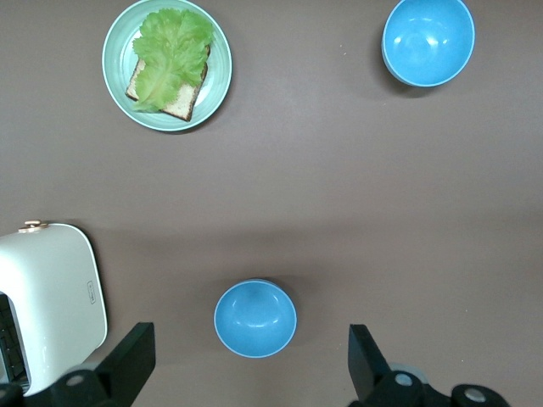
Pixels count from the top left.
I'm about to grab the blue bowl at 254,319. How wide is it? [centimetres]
13.1 cm
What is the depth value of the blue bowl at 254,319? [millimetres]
577 mm
